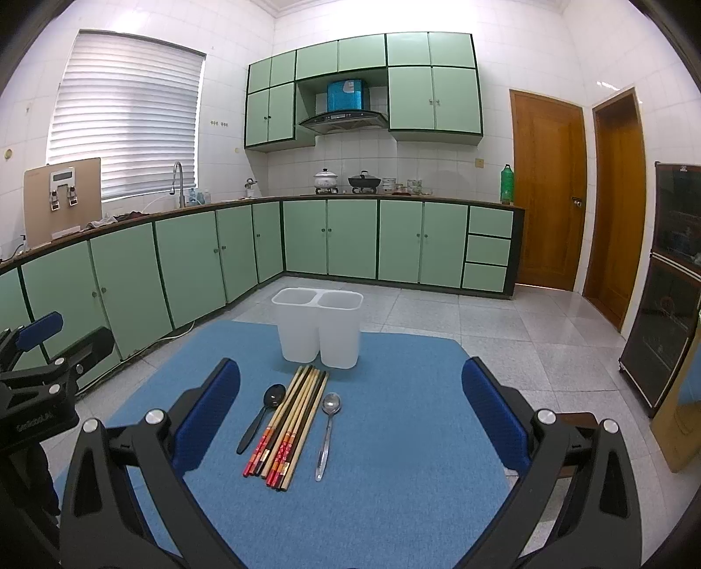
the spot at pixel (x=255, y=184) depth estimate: 263 centimetres
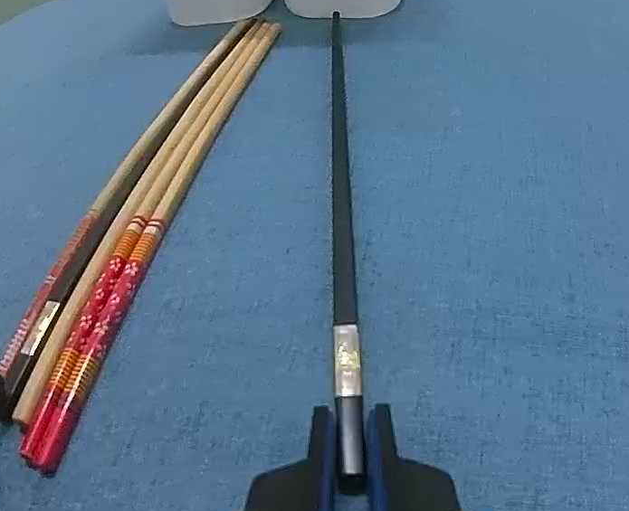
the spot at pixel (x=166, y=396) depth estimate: 14 centimetres
